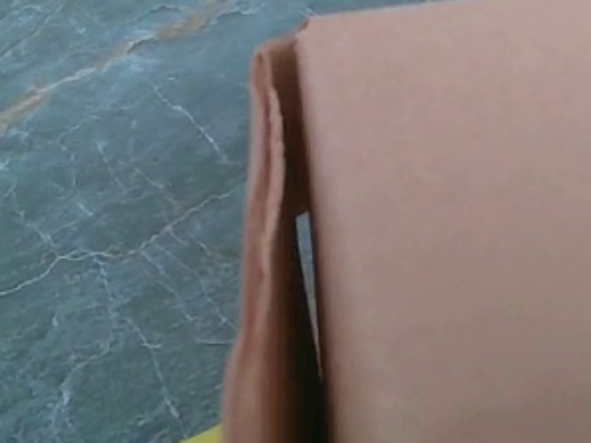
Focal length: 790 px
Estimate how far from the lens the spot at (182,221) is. about 166 millimetres
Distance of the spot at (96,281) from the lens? about 159 millimetres
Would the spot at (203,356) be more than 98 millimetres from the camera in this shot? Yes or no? yes
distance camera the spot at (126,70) about 192 millimetres
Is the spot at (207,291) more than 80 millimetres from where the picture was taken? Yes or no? yes
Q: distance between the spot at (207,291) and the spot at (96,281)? about 22 millimetres
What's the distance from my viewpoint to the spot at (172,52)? about 194 millimetres
